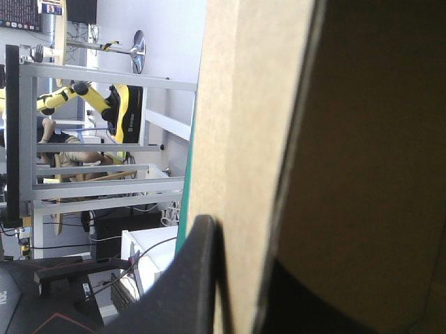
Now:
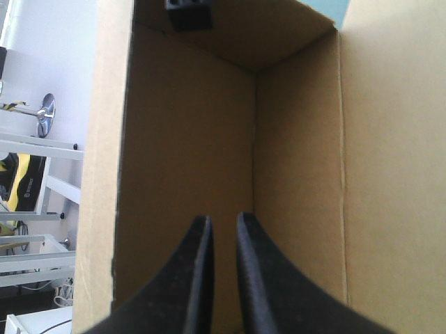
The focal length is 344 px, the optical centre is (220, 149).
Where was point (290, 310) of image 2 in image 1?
on the gripper
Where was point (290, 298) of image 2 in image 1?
on the gripper
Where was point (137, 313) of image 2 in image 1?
on the gripper
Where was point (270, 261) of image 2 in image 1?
on the gripper
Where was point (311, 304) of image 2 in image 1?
on the gripper
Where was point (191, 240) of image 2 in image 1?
on the gripper
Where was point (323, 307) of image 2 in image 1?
on the gripper
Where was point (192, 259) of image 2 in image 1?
on the gripper
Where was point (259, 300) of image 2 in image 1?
on the gripper
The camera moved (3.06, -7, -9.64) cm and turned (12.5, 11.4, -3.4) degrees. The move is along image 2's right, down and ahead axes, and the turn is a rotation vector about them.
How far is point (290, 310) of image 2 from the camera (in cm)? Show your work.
In image 1: it moves with the camera, so can't triangulate
Depth by eye: about 6.5 cm
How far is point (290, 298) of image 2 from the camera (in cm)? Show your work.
In image 1: it moves with the camera, so can't triangulate
Depth by eye: about 6.9 cm
